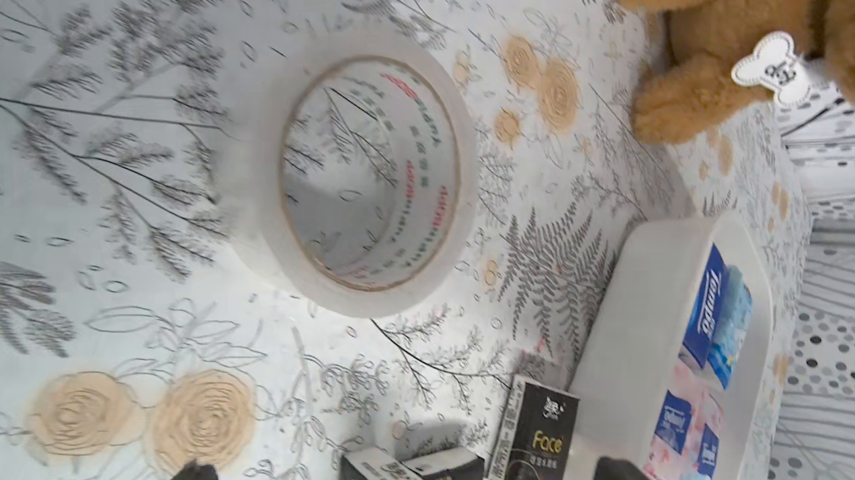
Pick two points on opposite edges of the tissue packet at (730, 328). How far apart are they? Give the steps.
Physical size ≈ 7.6 cm
Opposite edges: (720, 383), (742, 274)
Size in pixels = sqrt((742 - 720)^2 + (383 - 274)^2) = 111 px
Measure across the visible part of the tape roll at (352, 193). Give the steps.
Physical size ≈ 9.5 cm
Opposite edges: (302, 294), (416, 44)
Size in pixels = sqrt((416 - 302)^2 + (294 - 44)^2) = 275 px
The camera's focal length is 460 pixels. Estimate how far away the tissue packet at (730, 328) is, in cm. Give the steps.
Distance from the camera = focal length * physical size / size in pixels = 460 * 7.6 / 111 = 31.5 cm
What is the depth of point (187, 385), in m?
0.170
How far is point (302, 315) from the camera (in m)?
0.197
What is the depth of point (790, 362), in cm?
69.9
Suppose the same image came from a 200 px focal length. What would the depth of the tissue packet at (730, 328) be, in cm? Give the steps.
Distance from the camera = focal length * physical size / size in pixels = 200 * 7.6 / 111 = 13.7 cm
